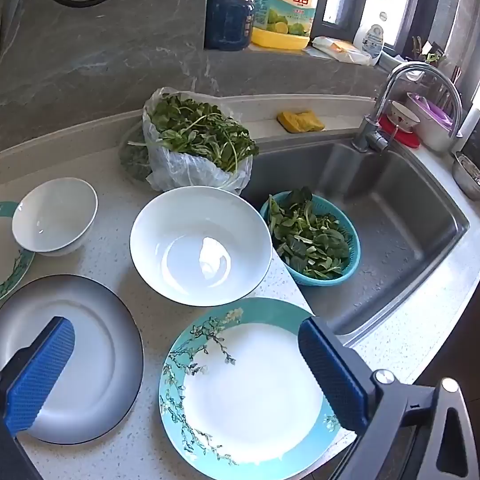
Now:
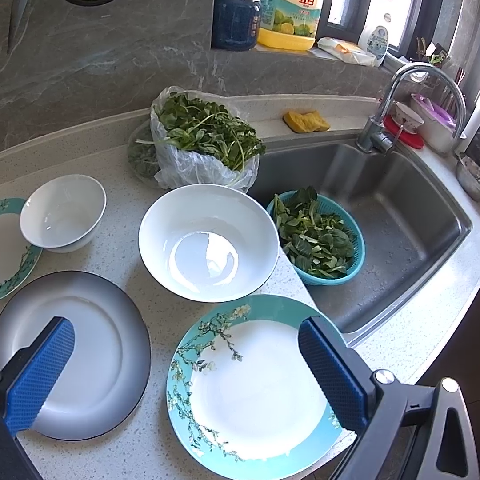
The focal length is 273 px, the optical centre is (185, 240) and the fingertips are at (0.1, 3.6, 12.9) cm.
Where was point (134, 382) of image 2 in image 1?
[126, 387]
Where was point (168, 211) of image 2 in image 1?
[160, 214]
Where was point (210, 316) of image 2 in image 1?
[202, 319]
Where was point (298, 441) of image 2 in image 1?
[292, 444]
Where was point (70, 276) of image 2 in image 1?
[63, 279]
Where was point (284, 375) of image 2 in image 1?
[279, 378]
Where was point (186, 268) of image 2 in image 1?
[177, 271]
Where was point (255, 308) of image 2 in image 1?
[248, 311]
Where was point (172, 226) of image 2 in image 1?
[164, 229]
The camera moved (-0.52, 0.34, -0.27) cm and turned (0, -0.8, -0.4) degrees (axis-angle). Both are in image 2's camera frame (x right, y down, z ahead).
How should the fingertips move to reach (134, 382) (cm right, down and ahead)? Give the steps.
Match in image 1: (126, 387)
Lens distortion: too large to triangulate
Depth ≈ 25.7 cm
Right of the camera ≈ -5.4 cm
Down from the camera ≈ 15.0 cm
Offset = (right, down, depth) − fingertips = (-5.4, 15.0, 25.7) − (0.1, 3.6, 12.9) = (-5.5, 11.4, 12.8) cm
Is that point where the fingertips would close? no
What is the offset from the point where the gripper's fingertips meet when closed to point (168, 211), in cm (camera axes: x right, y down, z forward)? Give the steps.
Match in image 1: (160, 214)
Lens distortion: small
With the camera's turn undone = (160, 214) rotated by (0, 0.8, 0.4) degrees = (164, 214)
Disparity in x = 164 − 168 = -4 px, too small to triangulate
Depth ≈ 33.3 cm
Right of the camera = (x − centre x) × depth ÷ focal length = (168 − 185) × 33.3 ÷ 273 = -2.1 cm
Down from the camera = (y − centre y) × depth ÷ focal length = (211 − 240) × 33.3 ÷ 273 = -3.5 cm
Offset = (right, down, depth) − fingertips = (-2.1, -3.5, 33.3) − (0.1, 3.6, 12.9) = (-2.2, -7.1, 20.4) cm
Is that point where the fingertips would close? no
